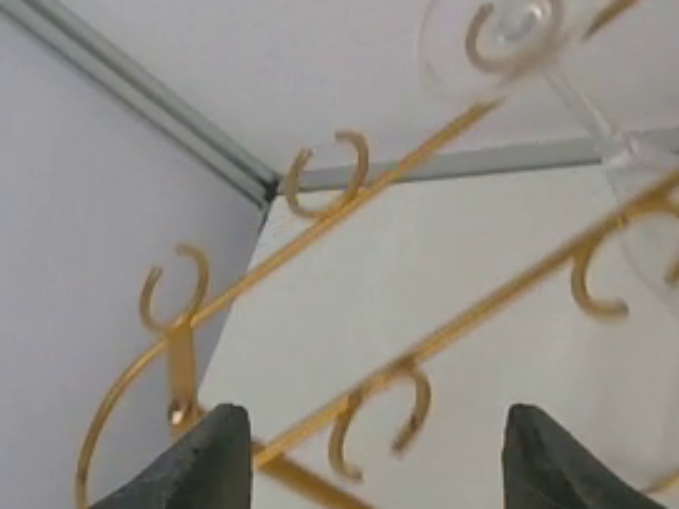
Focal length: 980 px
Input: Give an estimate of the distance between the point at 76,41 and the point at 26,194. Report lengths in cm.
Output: Roughly 13.8 centimetres.
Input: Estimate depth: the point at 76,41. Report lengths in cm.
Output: That's 86.2 centimetres.
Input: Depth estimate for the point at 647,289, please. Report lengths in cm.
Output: 63.6 centimetres from the camera.
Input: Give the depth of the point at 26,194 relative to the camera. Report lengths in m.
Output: It's about 0.848 metres away.
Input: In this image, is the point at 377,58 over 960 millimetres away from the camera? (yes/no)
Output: No.
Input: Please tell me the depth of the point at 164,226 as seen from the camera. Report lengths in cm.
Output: I'd estimate 94.2 centimetres.
